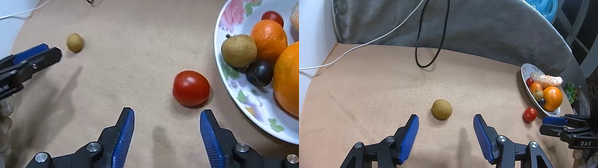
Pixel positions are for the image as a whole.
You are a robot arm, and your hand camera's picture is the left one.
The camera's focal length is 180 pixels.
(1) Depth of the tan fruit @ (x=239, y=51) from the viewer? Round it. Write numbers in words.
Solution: Thirteen centimetres
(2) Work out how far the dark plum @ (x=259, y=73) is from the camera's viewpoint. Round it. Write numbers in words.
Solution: Thirteen centimetres
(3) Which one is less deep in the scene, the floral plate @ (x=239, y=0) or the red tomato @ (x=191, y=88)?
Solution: The red tomato
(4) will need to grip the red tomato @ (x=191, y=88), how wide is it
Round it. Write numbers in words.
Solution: Three centimetres
